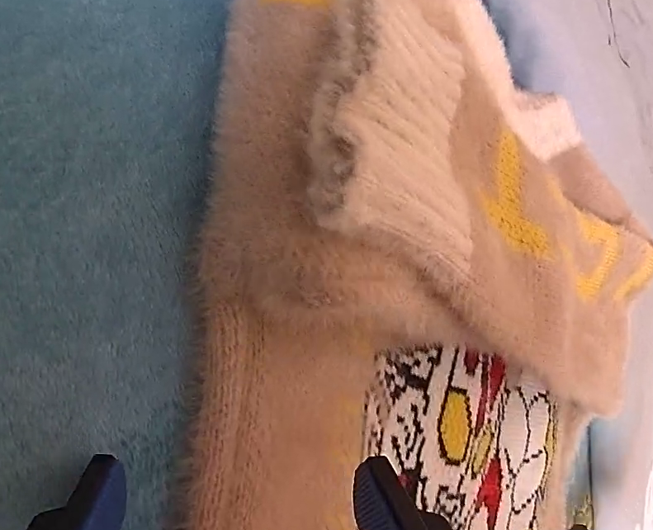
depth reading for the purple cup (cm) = no purple cup in view
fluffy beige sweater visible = yes
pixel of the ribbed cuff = column 392, row 139
